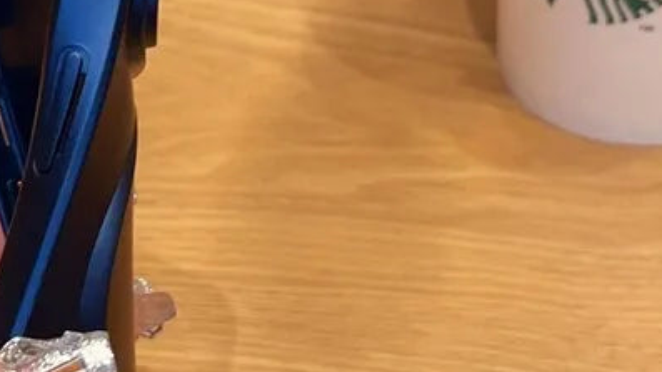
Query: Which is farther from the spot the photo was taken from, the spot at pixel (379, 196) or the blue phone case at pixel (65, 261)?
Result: The spot at pixel (379, 196)
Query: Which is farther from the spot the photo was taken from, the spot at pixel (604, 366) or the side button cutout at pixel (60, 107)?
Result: The spot at pixel (604, 366)
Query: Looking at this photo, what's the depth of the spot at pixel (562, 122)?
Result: About 47.1 cm
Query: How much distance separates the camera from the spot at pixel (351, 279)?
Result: About 44.3 cm
